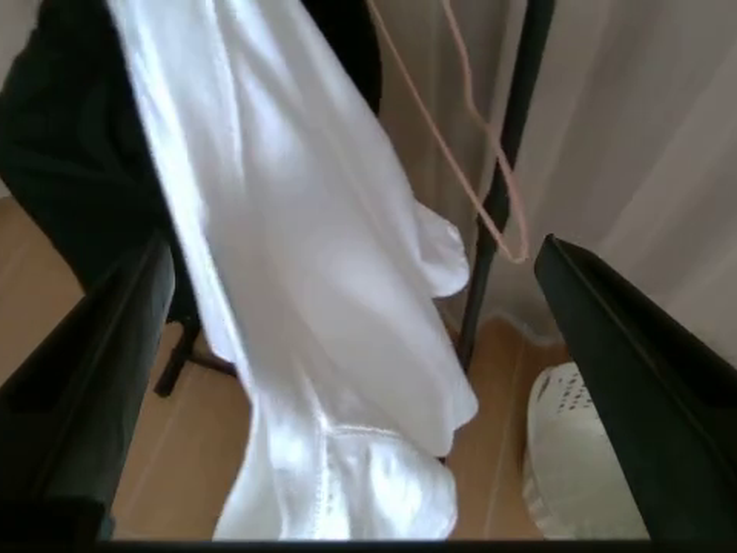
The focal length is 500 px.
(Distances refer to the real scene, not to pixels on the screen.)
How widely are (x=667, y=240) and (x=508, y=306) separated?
0.47 m

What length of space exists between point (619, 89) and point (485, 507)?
918 millimetres

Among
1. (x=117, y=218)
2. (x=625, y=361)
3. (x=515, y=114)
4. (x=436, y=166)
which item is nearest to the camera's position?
(x=625, y=361)

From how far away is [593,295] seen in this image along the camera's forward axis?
14.5cm

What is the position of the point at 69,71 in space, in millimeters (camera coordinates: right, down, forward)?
(-285, -196, 450)

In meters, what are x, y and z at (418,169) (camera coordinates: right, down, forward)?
(0.095, -0.209, 0.992)

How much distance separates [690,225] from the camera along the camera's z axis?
0.89 m

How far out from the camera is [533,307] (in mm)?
1298

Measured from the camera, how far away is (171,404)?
53.49 inches

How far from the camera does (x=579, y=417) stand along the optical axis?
121.1 cm

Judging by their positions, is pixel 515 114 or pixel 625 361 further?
pixel 515 114

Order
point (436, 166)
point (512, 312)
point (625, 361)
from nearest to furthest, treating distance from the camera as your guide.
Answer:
point (625, 361)
point (436, 166)
point (512, 312)

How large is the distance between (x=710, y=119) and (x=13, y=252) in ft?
5.73

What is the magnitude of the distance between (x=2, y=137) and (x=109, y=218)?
0.13 m

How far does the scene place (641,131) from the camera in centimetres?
73.6

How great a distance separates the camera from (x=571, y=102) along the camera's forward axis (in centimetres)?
76.8

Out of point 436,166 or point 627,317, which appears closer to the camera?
point 627,317

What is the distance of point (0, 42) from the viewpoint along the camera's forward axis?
0.94 meters

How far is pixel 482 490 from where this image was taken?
1.20 metres

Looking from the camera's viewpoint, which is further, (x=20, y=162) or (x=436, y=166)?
(x=436, y=166)

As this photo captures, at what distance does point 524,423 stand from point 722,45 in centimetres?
92.2

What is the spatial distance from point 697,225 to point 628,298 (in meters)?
0.87

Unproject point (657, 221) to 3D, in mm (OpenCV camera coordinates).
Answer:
(488, -93, 898)
